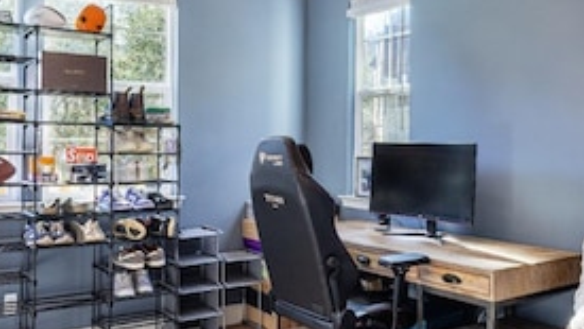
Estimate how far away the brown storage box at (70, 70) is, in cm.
340.7
